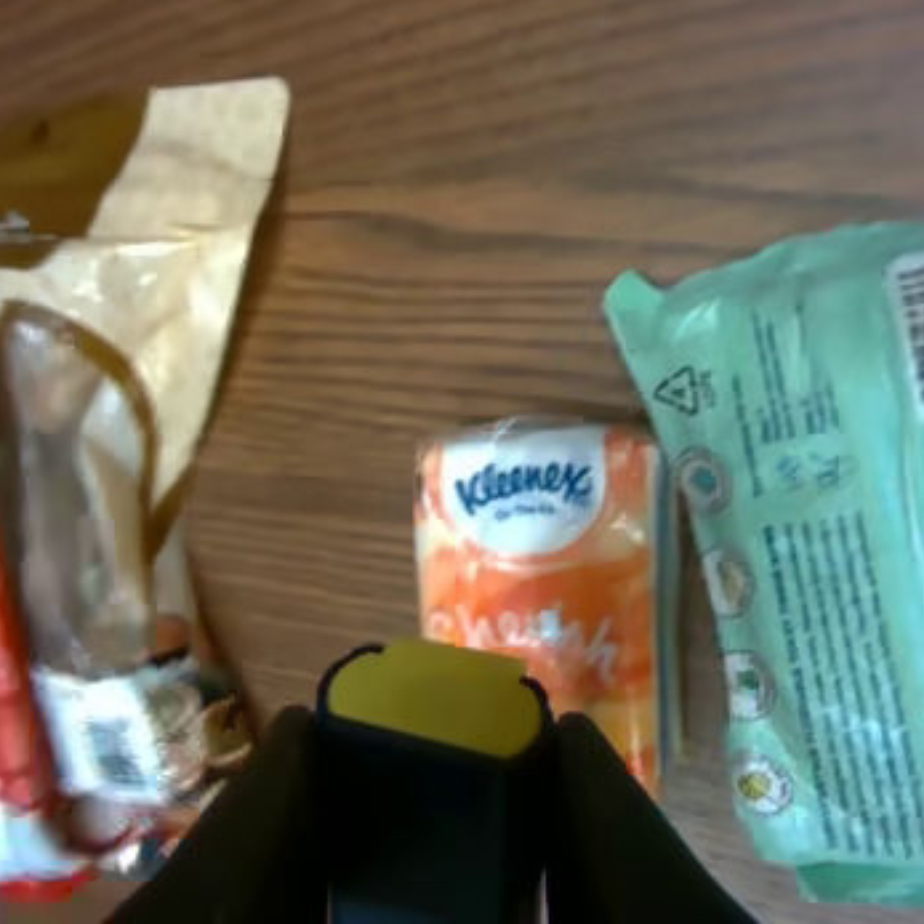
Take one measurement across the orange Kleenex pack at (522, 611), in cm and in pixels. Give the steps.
Real size ≈ 5.0 cm
Edges: (422, 620), (658, 600)
Apparent size = √((658 − 422)² + (620 − 600)²) = 237 px
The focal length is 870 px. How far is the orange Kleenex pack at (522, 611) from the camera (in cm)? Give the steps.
Depth = focal length × real size / apparent size = 870 × 5.0 / 237 = 18.4 cm
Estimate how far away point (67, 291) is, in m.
0.204
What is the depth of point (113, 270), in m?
0.205
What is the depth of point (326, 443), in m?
0.222
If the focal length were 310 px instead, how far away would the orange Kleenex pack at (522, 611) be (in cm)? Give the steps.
Depth = focal length × real size / apparent size = 310 × 5.0 / 237 = 6.5 cm
